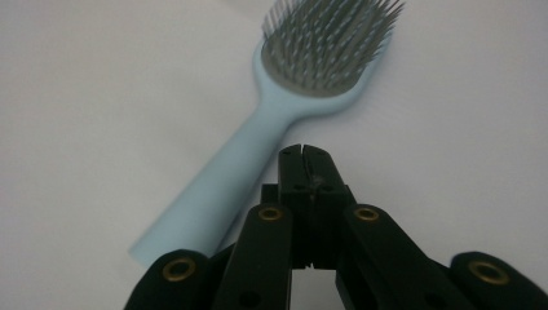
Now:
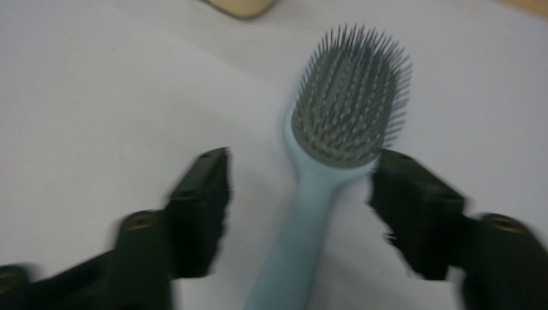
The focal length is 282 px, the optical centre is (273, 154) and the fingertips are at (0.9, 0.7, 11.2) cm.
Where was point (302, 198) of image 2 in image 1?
[258, 116]
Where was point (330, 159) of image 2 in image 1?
[296, 85]
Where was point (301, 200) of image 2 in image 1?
[257, 118]
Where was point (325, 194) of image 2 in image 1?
[281, 117]
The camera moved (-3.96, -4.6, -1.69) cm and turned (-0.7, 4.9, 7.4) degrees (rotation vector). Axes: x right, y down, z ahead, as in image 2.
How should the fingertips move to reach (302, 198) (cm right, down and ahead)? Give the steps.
Same point in image 1: (258, 116)
Lens distortion: small
Without the rotation = (258, 116) rotated by (0.7, -4.9, -7.4) degrees = (229, 116)
Parallax in y = 116 − 198 = -82 px
Pixels from centre = 116 − 154 = -38 px
Depth = (focal length × move down − pixels from centre × move ahead) ÷ parallax = (282 × (-4.6) − (-38) × (-1.69)) ÷ (-82) = (-1297.2 − 64.22) ÷ (-82) = -1361.42 ÷ (-82) = 16.6 cm
Right of the camera = (x − centre x) × depth ÷ focal length = (302 − 273) × 16.6 ÷ 282 = 1.7 cm
Down from the camera = (y − centre y) × depth ÷ focal length = (198 − 154) × 16.6 ÷ 282 = 2.6 cm
Offset = (right, down, depth) − fingertips = (1.7, 2.6, 16.6) − (0.9, 0.7, 11.2) = (0.8, 1.9, 5.4) cm
Would the fingertips close on that exact spot? no
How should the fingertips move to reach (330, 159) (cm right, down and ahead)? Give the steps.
Same point in image 1: (296, 85)
Lens distortion: small
Without the rotation = (296, 85) rotated by (0.7, -4.9, -7.4) degrees = (263, 81)
Parallax in y = 81 − 159 = -78 px
Pixels from centre = 81 − 154 = -73 px
Depth = (focal length × move down − pixels from centre × move ahead) ÷ parallax = (282 × (-4.6) − (-73) × (-1.69)) ÷ (-78) = (-1297.2 − 123.37) ÷ (-78) = -1420.57 ÷ (-78) = 18.2 cm
Right of the camera = (x − centre x) × depth ÷ focal length = (330 − 273) × 18.2 ÷ 282 = 3.7 cm
Down from the camera = (y − centre y) × depth ÷ focal length = (159 − 154) × 18.2 ÷ 282 = 0.3 cm
Offset = (right, down, depth) − fingertips = (3.7, 0.3, 18.2) − (0.9, 0.7, 11.2) = (2.8, -0.4, 7.0) cm
Would the fingertips close on that exact spot? no
